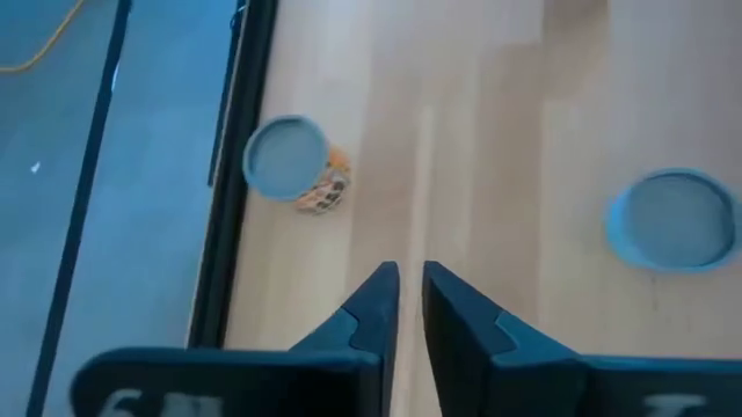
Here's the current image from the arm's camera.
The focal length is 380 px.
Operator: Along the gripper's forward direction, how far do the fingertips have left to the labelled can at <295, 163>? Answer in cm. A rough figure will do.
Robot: 17
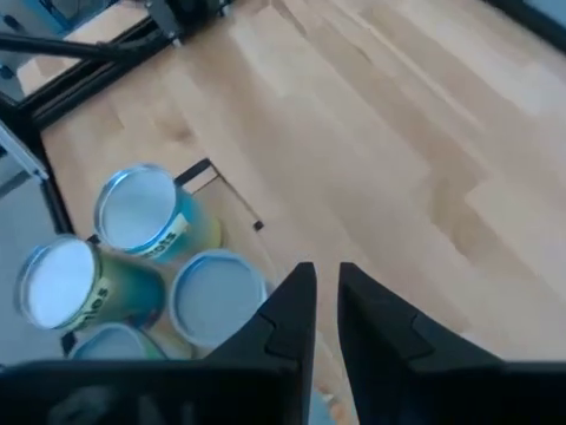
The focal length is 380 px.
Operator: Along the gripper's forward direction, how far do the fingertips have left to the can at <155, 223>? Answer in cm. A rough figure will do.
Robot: 16
